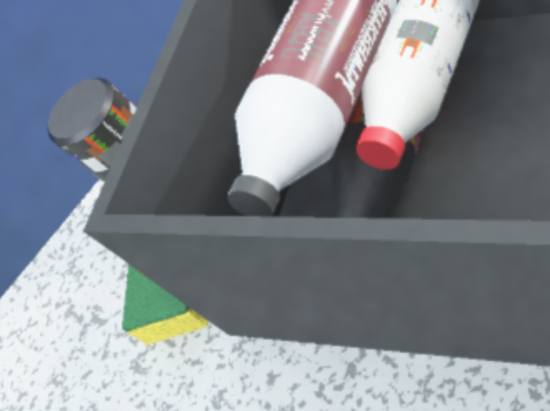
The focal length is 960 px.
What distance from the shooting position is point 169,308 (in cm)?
74.6

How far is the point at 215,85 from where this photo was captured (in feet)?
2.33

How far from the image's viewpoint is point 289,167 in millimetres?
610

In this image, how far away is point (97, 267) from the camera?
0.86m

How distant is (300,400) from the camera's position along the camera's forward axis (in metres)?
0.68

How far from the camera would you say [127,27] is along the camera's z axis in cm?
114.6

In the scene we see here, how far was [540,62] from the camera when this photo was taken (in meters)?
0.71

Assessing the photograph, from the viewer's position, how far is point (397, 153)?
2.050ft

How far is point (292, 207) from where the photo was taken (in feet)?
2.54

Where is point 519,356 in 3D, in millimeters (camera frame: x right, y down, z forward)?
(152, 95, 595)
